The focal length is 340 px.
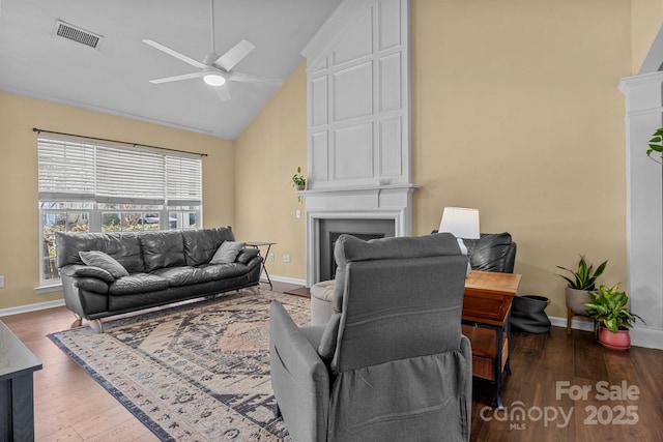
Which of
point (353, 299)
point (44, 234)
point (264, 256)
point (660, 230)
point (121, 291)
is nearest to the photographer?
point (353, 299)

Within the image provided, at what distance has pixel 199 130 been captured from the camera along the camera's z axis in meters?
5.95

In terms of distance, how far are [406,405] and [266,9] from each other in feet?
15.1

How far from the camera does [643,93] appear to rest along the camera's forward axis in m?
2.88

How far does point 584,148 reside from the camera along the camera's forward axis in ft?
10.8

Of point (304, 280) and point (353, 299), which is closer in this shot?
point (353, 299)

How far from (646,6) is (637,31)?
38 centimetres

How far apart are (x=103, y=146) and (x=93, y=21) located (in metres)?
1.74

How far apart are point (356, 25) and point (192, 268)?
3860 millimetres

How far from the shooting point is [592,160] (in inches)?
128

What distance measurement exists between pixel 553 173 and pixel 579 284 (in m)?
1.09

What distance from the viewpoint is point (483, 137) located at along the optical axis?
3.81 m

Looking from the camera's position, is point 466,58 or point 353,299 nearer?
point 353,299

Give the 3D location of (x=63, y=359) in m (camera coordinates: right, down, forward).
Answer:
(-2.10, 1.09, 2.70)

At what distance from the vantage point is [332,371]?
133cm

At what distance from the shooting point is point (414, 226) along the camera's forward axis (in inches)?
170

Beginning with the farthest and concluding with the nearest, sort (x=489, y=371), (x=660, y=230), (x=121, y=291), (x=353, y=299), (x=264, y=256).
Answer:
(x=264, y=256) > (x=121, y=291) > (x=660, y=230) > (x=489, y=371) > (x=353, y=299)

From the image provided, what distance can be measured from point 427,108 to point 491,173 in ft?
3.65

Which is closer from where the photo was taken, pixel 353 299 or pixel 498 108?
pixel 353 299

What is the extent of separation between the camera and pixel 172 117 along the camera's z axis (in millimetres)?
5449

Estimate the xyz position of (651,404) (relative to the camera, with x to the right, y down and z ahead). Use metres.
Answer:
(1.90, 1.09, 2.04)

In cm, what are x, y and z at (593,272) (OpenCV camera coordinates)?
(249, 49, 327)

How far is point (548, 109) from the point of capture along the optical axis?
3.45 metres
